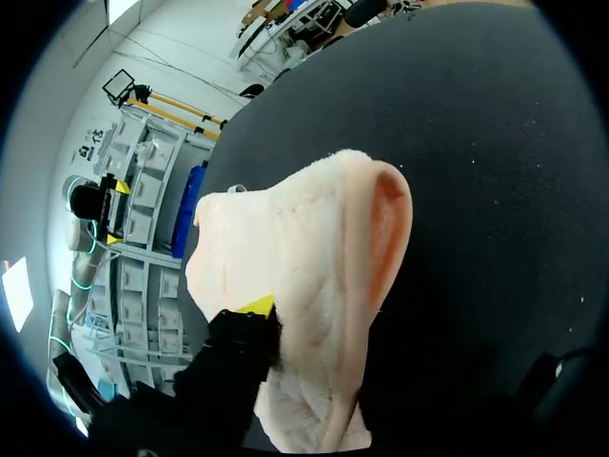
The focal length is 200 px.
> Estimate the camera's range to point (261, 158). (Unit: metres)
0.271 m
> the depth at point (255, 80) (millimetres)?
1967 mm
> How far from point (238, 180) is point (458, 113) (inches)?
12.6 in
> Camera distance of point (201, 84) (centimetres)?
161.0 cm
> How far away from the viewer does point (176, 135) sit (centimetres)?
147.8 cm
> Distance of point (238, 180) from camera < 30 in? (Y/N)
Y
